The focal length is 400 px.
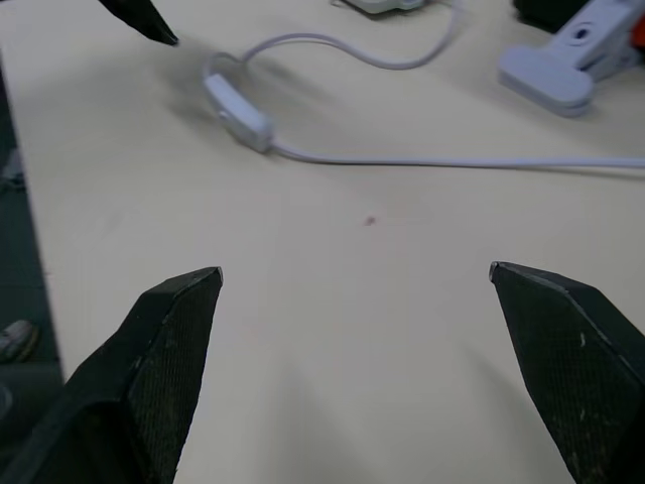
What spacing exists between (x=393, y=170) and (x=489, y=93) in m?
0.112

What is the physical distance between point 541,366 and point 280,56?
12.81 inches

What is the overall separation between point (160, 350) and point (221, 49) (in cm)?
34.5

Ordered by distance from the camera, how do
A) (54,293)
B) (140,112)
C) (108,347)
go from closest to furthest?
(108,347)
(54,293)
(140,112)

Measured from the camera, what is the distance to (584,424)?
0.066 meters

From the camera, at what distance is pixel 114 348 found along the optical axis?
0.062 m

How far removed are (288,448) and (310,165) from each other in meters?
0.166

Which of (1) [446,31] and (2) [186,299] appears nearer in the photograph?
(2) [186,299]

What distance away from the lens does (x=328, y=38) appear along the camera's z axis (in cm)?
34.9

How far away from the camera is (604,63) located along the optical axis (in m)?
0.286

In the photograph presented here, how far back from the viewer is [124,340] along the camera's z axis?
63mm

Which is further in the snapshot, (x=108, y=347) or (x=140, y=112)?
(x=140, y=112)

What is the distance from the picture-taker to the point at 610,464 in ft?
0.200

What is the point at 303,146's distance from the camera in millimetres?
265

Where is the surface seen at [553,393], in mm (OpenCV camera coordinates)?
(45, 29, 75)

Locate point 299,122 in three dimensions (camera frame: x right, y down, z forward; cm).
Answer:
(-1.2, -8.4, 28.1)

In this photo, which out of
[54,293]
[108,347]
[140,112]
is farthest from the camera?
[140,112]

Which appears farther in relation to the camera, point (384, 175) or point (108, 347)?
point (384, 175)

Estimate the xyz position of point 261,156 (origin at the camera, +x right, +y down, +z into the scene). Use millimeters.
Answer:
(-37, -56, 262)

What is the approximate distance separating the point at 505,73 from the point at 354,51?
0.120 metres

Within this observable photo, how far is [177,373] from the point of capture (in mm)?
72

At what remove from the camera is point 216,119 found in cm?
29.0
